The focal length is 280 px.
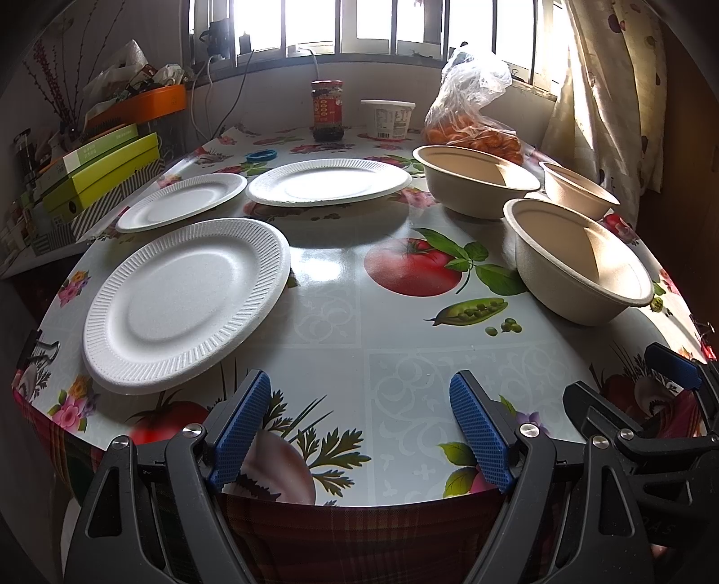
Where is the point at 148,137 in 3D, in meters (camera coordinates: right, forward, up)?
(-0.470, 0.401, 0.368)

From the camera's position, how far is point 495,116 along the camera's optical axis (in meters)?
0.58

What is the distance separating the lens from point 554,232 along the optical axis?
0.19m

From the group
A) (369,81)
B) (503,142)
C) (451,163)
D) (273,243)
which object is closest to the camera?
(273,243)

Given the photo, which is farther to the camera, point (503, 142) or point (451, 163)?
point (503, 142)

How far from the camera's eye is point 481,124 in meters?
0.43

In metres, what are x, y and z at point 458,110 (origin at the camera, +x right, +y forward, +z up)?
(0.197, 0.420, 0.374)

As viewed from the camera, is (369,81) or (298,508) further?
(369,81)

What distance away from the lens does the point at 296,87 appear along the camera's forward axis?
1.770 ft

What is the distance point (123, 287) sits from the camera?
0.17 meters

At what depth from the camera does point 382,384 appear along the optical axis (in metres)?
0.12

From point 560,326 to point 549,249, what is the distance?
3.14 inches

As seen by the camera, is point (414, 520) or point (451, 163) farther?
point (451, 163)

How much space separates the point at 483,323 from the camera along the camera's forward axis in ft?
0.49

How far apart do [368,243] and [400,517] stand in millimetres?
180

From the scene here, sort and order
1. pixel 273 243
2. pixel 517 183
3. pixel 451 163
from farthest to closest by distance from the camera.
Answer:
pixel 451 163, pixel 517 183, pixel 273 243

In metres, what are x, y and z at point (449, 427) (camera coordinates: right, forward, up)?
(0.040, 0.106, -0.055)

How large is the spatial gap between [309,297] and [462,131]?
46.5 centimetres

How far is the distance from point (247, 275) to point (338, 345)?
0.09m

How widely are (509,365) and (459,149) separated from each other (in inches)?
10.21

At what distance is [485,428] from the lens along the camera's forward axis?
77mm

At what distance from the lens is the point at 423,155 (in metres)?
0.25

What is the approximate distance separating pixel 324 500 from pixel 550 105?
996 mm
